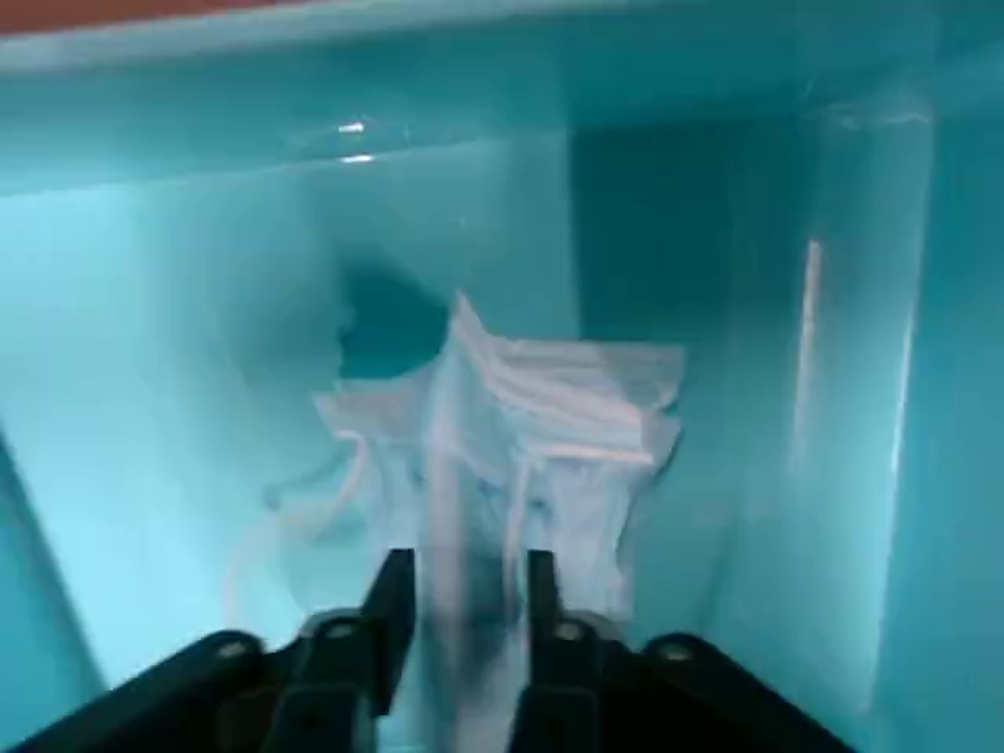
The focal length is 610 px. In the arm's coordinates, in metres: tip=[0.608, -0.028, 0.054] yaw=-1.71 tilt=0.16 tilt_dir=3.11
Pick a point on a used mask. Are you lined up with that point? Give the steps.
Used mask: at (551, 425)
Going straight down, the gripper lands at: (472, 582)
Gap right in the picture: about 0.022 m
Gap up in the picture: about 0.031 m
Picture right, in the arm's axes = (cos(yaw), sin(yaw)) = (cos(-1.71), sin(-1.71)) = (-0.139, -0.990)
Picture up, in the arm's axes = (-sin(yaw), cos(yaw)) = (0.990, -0.139)
Move = gap right * picture right + gap up * picture up = 0.022 * (-0.139, -0.990) + 0.031 * (0.990, -0.139) = (0.028, -0.026) m
New position = tip + move = (0.608, -0.028) + (0.028, -0.026) = (0.636, -0.054) m
Length of the move = sqrt(0.028^2 + (-0.026)^2) = 0.038 m
Lined up (within 0.02 m)? 0.038 >= 0.02, so no
